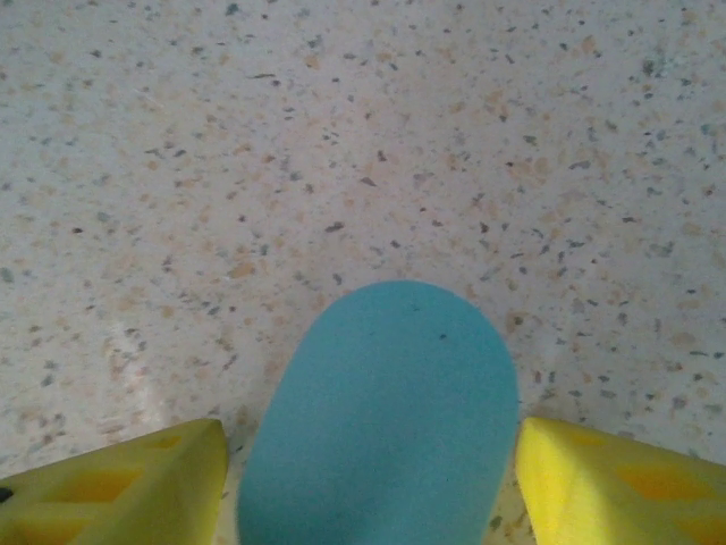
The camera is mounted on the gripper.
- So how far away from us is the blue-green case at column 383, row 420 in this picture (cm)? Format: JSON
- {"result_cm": 7.3}
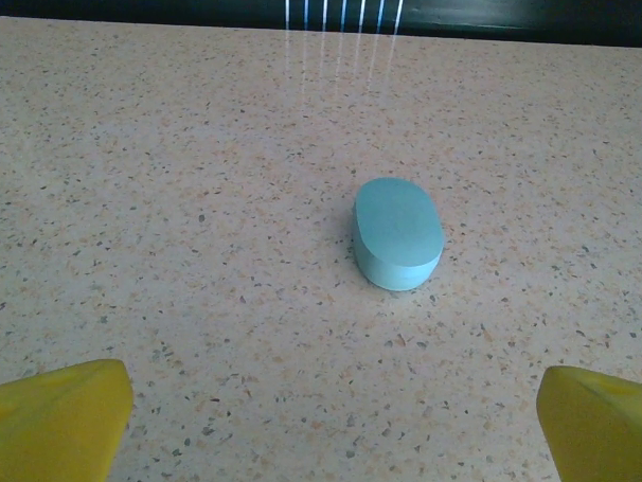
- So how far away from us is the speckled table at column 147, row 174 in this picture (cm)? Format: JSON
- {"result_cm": 24.4}
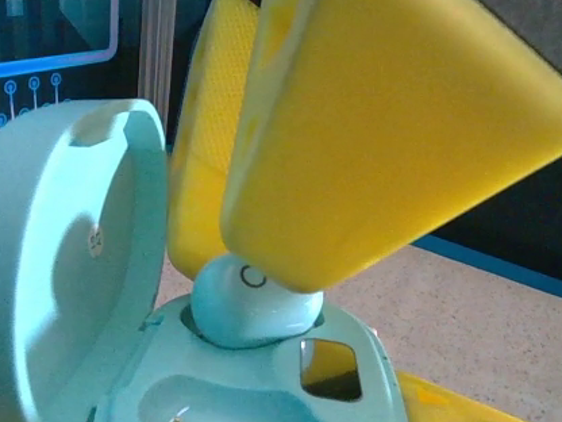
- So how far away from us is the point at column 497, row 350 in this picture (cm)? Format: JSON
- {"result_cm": 53.1}
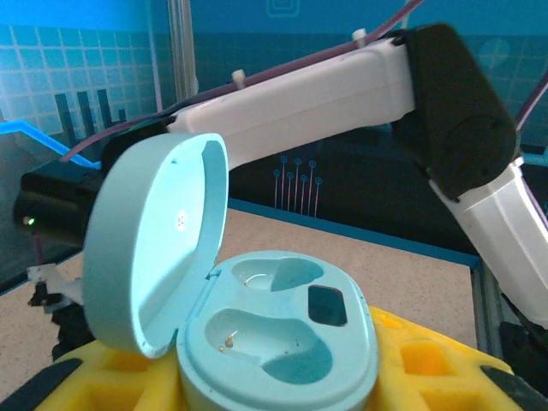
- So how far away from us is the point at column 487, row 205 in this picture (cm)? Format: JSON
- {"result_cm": 27.3}
